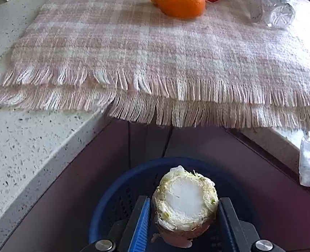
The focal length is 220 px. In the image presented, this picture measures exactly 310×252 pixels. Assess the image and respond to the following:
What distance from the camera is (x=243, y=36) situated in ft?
0.876

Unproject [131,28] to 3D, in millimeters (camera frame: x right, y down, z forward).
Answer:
(-30, -116, 246)

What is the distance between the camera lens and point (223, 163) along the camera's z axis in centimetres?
33.6

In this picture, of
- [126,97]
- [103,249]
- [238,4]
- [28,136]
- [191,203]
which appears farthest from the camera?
[238,4]

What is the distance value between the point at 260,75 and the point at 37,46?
252 mm

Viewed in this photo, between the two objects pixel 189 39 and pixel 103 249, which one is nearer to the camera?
pixel 103 249

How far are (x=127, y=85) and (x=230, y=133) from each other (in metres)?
0.157

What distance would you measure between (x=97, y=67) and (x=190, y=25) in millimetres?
133

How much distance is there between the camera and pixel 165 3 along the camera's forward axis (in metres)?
0.248

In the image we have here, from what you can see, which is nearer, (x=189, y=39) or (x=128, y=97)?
(x=128, y=97)

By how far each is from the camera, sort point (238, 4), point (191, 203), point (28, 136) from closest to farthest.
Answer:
point (191, 203) → point (28, 136) → point (238, 4)

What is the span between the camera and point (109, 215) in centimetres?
31.5

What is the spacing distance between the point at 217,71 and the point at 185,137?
151 millimetres

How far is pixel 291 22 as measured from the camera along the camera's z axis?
0.284 meters

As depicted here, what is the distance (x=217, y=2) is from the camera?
1.037 feet

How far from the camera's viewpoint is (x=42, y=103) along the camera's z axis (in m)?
0.183

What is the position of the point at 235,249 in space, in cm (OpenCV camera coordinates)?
(3.0, 4.7, 7.2)

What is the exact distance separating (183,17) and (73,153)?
8.15 inches

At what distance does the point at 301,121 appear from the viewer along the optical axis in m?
0.208

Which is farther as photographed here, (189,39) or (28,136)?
(189,39)

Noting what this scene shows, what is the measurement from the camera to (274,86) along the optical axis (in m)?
0.221

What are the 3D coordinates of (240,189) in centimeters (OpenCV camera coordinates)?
(13.4, 10.0, 32.6)

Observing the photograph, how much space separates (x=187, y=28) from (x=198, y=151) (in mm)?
192
